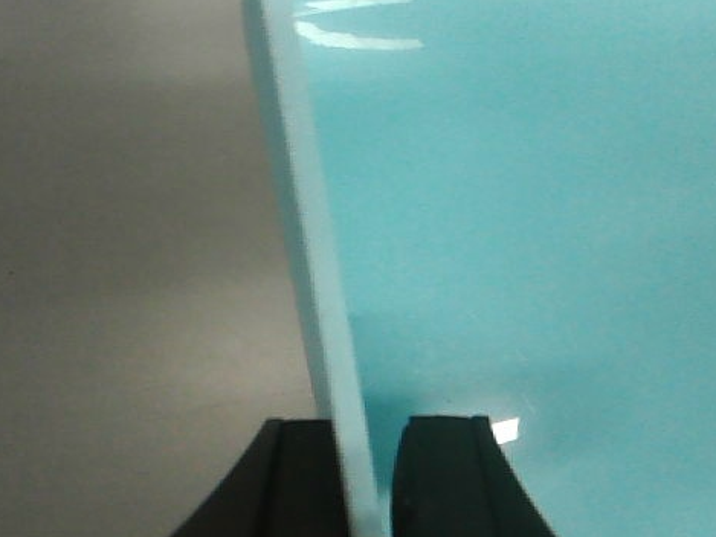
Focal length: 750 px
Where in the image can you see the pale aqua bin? (596, 225)
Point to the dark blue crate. no dark blue crate in this image
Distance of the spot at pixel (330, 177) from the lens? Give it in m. 0.185
